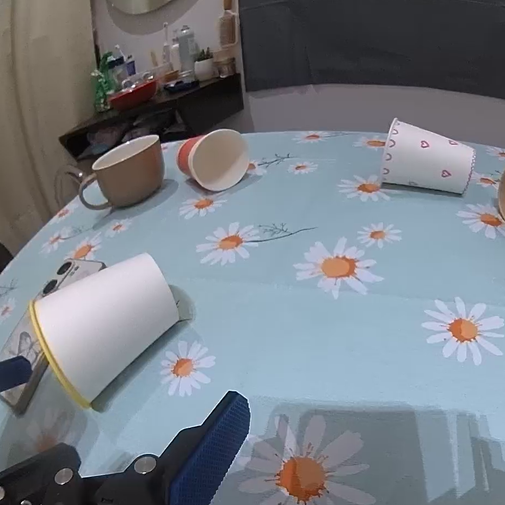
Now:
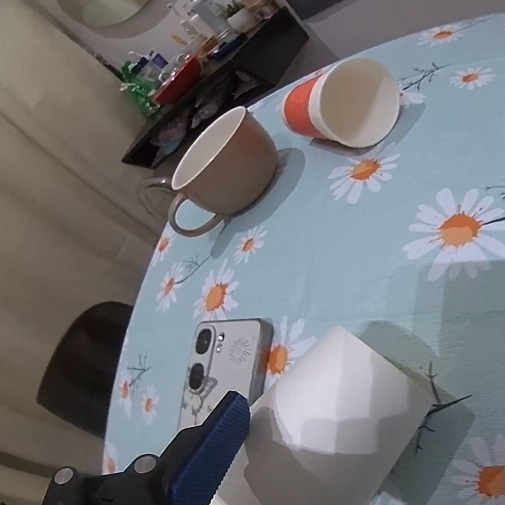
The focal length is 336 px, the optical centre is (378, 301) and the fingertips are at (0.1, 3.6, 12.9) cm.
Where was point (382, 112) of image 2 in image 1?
[233, 173]
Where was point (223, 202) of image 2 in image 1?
[117, 193]
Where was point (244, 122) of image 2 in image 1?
[153, 147]
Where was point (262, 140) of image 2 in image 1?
[157, 166]
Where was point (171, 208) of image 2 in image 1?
[83, 184]
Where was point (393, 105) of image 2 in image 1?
[241, 171]
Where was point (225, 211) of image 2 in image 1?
[115, 201]
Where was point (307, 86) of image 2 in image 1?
[195, 139]
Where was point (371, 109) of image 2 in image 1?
[228, 170]
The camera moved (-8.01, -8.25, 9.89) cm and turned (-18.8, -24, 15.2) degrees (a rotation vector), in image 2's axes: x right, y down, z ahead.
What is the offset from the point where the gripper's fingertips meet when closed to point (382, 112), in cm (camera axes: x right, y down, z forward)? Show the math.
Match in image 1: (233, 173)
Lens distortion: too large to triangulate
Depth by eye ≈ 24.1 cm
Right of the camera ≈ 0.3 cm
Down from the camera ≈ -15.2 cm
From the fingertips = (right, down, depth) − fingertips = (0.3, -15.2, 24.1) − (0.1, 3.6, 12.9) = (0.2, -18.8, 11.2) cm
Would the fingertips close on that exact spot? no
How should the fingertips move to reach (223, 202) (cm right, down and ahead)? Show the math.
Match in image 1: (117, 193)
Lens distortion: too large to triangulate
Depth by eye ≈ 26.8 cm
Right of the camera ≈ -13.8 cm
Down from the camera ≈ -8.8 cm
From the fingertips = (right, down, depth) − fingertips = (-13.8, -8.8, 26.8) − (0.1, 3.6, 12.9) = (-13.9, -12.4, 13.9) cm
Would the fingertips close on that exact spot? no
